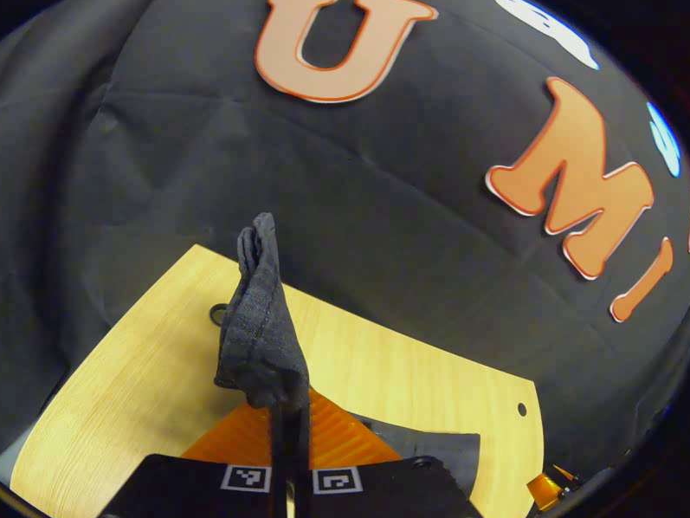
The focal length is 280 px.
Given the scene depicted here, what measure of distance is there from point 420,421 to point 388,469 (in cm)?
50.0

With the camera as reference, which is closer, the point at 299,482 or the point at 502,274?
the point at 299,482

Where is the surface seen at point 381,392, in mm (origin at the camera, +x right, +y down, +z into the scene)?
(80, 283, 468)

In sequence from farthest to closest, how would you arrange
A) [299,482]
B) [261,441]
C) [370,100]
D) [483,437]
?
[483,437] → [370,100] → [261,441] → [299,482]

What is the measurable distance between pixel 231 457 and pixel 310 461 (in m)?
0.027

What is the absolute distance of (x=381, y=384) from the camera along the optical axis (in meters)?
0.486

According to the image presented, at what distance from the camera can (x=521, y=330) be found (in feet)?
2.179

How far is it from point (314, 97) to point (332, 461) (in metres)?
0.427

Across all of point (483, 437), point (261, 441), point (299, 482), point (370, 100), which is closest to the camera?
point (299, 482)

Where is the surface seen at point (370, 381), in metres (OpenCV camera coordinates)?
(0.058, 0.262, 0.482)

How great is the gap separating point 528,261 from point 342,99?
0.524 meters

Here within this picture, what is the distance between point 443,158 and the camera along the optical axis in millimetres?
404

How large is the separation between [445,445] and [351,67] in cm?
72.1

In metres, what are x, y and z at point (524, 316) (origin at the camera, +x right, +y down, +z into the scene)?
(0.503, 0.163, 0.633)

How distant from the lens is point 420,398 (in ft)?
1.620

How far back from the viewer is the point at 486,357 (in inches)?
29.00

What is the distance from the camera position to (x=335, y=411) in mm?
107

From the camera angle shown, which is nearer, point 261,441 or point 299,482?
point 299,482

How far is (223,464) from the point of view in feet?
0.176

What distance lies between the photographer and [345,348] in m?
0.524

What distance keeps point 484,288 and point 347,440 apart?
60.6 centimetres

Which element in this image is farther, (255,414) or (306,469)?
(255,414)

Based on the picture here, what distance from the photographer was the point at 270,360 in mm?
118
